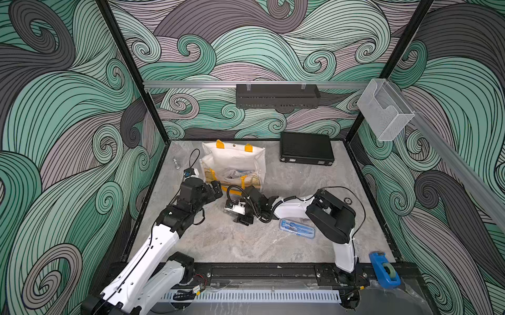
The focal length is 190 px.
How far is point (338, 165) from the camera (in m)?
1.11
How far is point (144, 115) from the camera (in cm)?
103.3
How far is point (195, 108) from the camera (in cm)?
111.1
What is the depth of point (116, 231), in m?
0.81
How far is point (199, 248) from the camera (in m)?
0.82
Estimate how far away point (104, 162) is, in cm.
74.8
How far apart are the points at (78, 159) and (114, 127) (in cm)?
21.7
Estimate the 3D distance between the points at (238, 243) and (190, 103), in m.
0.78
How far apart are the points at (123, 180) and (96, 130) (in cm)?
26.0
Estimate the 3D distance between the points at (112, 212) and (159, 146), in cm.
50.8
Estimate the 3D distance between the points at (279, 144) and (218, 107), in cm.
43.5
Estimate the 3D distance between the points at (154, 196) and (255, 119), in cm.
70.6
